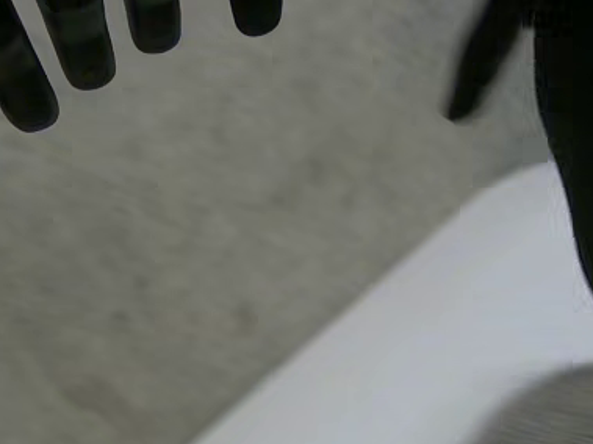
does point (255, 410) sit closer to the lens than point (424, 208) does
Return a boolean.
True
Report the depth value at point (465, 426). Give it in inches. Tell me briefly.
About 14.5 inches from the camera.
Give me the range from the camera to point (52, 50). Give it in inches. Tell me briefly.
24.6 inches, roughly.
